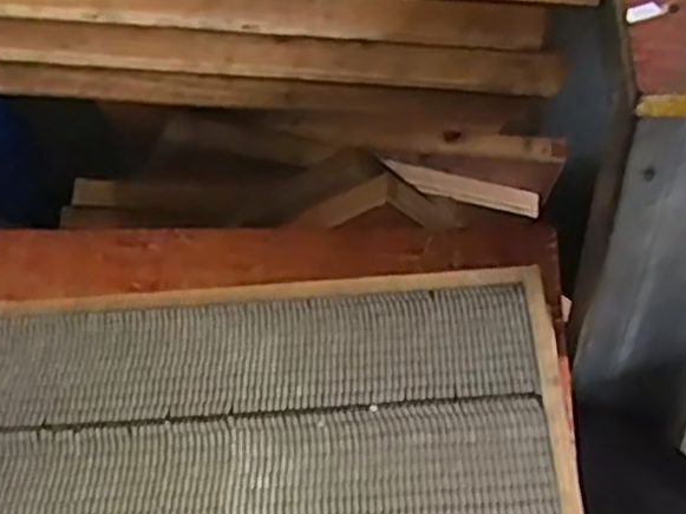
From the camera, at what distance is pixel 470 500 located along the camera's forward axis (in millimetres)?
446

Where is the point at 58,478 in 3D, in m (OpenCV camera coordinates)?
(-0.164, 0.129, 0.485)

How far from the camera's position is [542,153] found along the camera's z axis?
0.85m

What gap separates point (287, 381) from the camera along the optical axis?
0.51m

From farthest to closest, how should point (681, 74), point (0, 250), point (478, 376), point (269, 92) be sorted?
1. point (0, 250)
2. point (269, 92)
3. point (478, 376)
4. point (681, 74)

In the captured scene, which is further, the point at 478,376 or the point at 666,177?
the point at 478,376

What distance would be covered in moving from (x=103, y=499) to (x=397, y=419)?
0.571 feet

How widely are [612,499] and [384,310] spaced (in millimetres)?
199

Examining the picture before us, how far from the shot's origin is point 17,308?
1.887 ft

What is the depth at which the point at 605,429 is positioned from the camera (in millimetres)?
575

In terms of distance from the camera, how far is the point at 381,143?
0.86 metres

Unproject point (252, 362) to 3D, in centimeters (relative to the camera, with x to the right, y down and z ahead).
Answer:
(-5.6, 6.8, 52.6)

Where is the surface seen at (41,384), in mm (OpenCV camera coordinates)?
(-187, 81, 531)

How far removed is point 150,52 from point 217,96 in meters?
0.05

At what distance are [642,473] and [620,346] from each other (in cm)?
8.8

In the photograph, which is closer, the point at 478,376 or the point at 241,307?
the point at 478,376

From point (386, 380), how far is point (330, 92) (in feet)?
0.72

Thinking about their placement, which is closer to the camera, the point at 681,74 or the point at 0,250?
the point at 681,74

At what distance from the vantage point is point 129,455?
1.612ft

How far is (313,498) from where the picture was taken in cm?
45.6

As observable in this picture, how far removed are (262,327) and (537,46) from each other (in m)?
0.26

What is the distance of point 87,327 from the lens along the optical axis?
557 millimetres

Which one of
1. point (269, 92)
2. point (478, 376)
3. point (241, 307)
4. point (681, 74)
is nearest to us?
point (681, 74)
